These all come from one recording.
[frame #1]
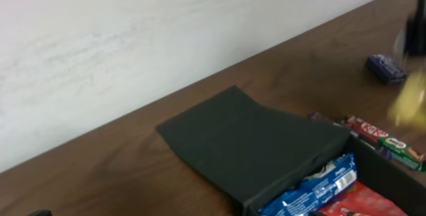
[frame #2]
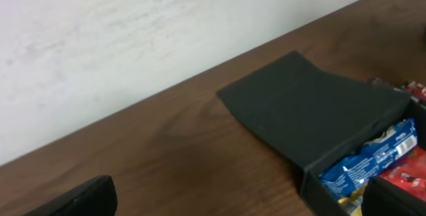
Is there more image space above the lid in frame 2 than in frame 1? no
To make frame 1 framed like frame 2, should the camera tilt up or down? down
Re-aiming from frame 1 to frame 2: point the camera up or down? down
